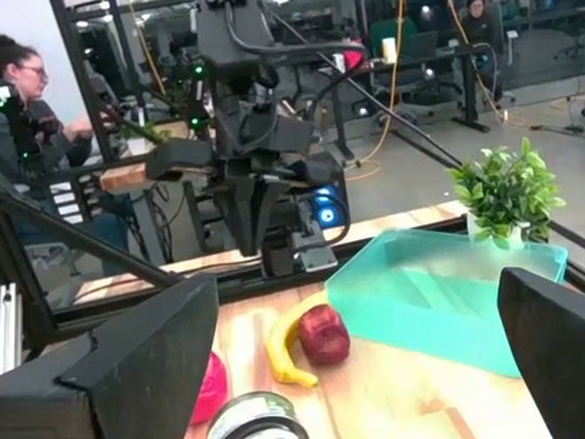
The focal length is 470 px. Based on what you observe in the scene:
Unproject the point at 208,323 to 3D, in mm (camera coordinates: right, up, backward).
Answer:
(-18, -22, -101)

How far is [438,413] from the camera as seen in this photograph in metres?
0.44

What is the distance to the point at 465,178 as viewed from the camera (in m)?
0.67

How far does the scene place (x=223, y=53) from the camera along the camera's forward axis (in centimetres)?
39.3

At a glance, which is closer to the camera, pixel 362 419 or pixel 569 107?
pixel 362 419

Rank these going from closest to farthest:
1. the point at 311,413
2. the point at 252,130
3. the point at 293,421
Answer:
the point at 293,421, the point at 252,130, the point at 311,413

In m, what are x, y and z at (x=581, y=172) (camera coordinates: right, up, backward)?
(1.973, 0.323, -3.022)

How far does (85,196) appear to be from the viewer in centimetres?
176.1

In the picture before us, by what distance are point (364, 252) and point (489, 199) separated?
0.19m

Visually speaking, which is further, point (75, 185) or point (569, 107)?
point (569, 107)

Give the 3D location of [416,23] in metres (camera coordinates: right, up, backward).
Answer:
(1.174, 1.842, -4.272)

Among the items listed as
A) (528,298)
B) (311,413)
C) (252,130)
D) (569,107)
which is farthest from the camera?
(569,107)

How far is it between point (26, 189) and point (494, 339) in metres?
1.74

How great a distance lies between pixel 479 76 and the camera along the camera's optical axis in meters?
4.42

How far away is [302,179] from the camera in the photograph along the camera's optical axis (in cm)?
50.0

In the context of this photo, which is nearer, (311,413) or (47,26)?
(311,413)

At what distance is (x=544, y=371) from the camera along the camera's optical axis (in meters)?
0.09

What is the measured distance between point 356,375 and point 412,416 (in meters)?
0.08

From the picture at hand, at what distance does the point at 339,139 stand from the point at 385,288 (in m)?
3.75

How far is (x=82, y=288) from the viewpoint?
84.6 centimetres

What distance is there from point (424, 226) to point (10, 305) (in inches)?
25.02

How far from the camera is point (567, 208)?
8.543ft

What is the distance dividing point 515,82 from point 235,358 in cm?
500.2
